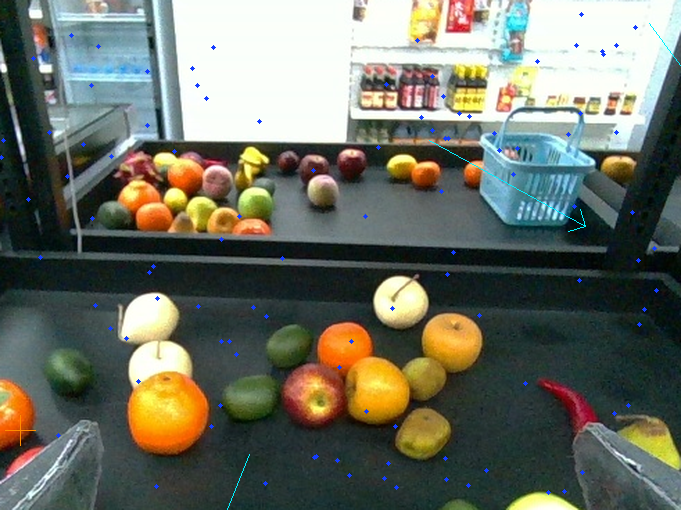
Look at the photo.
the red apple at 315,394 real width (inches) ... 3.1
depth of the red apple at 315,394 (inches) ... 26.7
